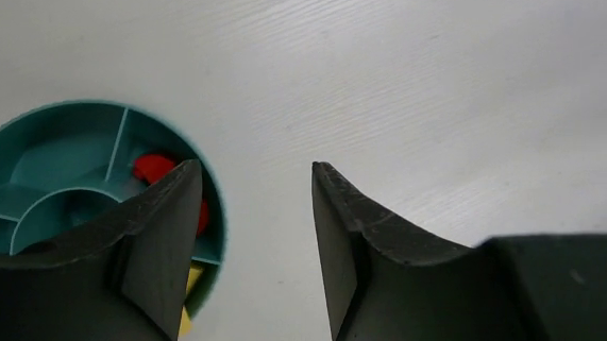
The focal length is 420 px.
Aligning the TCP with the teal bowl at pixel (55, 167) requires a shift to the left.
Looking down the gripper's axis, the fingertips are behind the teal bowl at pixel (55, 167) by 7.7 cm.
